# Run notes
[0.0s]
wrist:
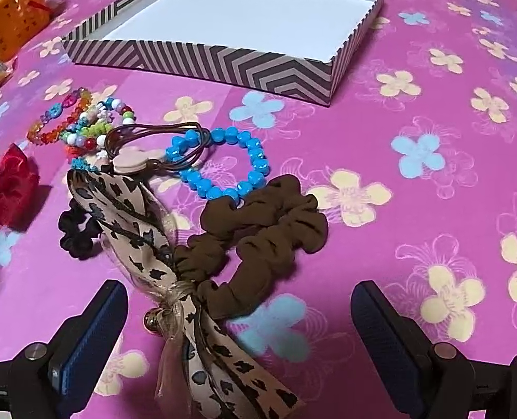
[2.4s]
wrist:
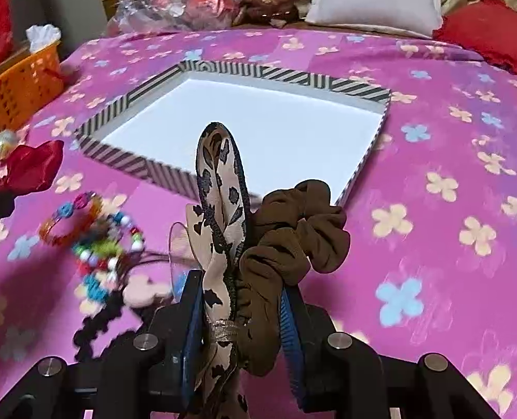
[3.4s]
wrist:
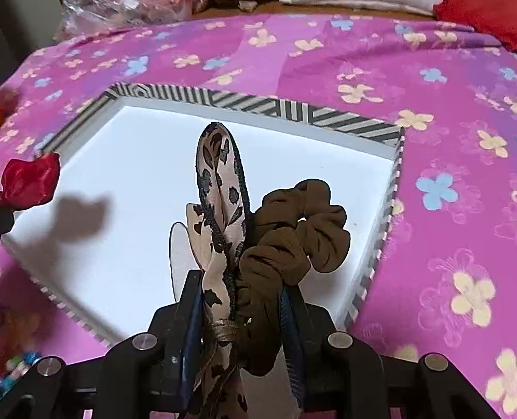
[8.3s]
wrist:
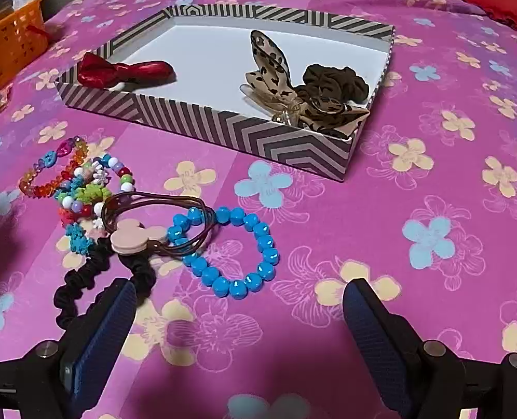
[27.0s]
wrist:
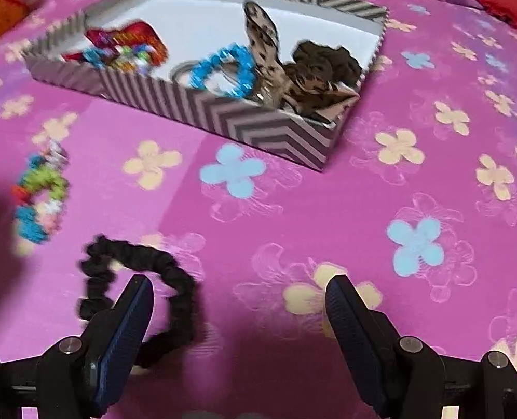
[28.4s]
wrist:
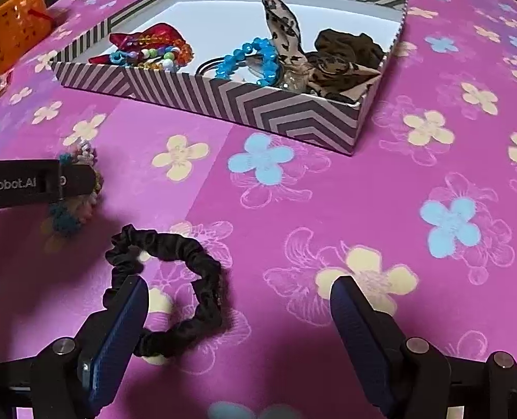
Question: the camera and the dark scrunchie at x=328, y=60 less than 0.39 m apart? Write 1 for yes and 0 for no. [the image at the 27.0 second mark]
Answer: 1

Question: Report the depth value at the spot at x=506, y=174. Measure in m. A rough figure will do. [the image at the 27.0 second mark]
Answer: 0.19

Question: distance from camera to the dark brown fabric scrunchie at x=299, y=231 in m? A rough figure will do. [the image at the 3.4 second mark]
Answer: 0.14

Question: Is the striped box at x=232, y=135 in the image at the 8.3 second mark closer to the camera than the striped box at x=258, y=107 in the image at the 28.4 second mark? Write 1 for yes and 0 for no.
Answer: 0

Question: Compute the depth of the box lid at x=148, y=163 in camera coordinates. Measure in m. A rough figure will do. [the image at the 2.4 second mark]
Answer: 0.28

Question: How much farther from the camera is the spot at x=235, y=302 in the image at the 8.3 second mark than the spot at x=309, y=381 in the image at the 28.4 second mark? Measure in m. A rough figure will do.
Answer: 0.05

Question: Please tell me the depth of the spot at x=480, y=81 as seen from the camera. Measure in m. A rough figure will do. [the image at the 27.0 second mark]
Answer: 0.27

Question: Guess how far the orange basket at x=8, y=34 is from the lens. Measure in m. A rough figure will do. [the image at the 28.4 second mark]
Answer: 0.39

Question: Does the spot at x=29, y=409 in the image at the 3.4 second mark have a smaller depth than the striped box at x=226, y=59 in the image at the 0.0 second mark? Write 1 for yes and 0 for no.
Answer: 1

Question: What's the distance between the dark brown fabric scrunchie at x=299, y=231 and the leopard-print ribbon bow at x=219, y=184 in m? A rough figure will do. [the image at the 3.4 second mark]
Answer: 0.04

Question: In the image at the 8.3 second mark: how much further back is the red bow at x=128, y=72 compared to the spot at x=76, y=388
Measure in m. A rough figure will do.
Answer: 0.23

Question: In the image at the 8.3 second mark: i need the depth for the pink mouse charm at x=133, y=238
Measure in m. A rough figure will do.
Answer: 0.18

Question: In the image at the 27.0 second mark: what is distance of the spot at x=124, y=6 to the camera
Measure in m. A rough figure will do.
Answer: 0.34

